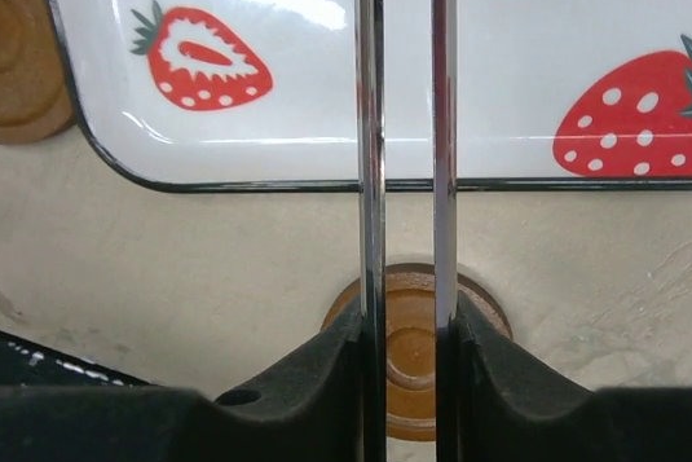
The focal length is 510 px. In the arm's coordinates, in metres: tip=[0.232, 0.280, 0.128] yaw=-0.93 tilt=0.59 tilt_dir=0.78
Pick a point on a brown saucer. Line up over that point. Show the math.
Brown saucer: at (410, 282)
Spot straight below the gripper: (434, 208)
Offset right in the image ≈ -0.012 m
Offset up in the image ≈ -0.037 m
Image right, in the arm's axes = (cos(yaw), sin(yaw)) = (cos(-0.93), sin(-0.93)) = (0.598, -0.802)
Image up, in the arm's axes = (-sin(yaw), cos(yaw)) = (0.802, 0.598)
Move = offset right × image right + offset up × image up = -0.012 × (0.598, -0.802) + (-0.037) × (0.802, 0.598) = (-0.037, -0.013) m
Target = tip + move = (0.232, 0.280) + (-0.037, -0.013) = (0.195, 0.267) m
Length of the move = √((-0.037)² + (-0.013)²) = 0.039 m
Lined up already (within 0.02 m)? 0.039 ≥ 0.02, so no
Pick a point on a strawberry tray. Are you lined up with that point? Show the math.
Strawberry tray: at (646, 58)
Spot straight below the gripper: (434, 208)
Offset right in the image ≈ 0.094 m
Offset up in the image ≈ 0.071 m
Image right, in the arm's axes = (cos(yaw), sin(yaw)) = (cos(-0.93), sin(-0.93)) = (0.598, -0.802)
Image up, in the arm's axes = (-sin(yaw), cos(yaw)) = (0.802, 0.598)
Move = offset right × image right + offset up × image up = 0.094 × (0.598, -0.802) + 0.071 × (0.802, 0.598) = (0.113, -0.033) m
Target = tip + move = (0.232, 0.280) + (0.113, -0.033) = (0.345, 0.247) m
Length of the move = √(0.113² + (-0.033)²) = 0.118 m
Lined up (within 0.02 m)? 0.118 ≥ 0.02, so no
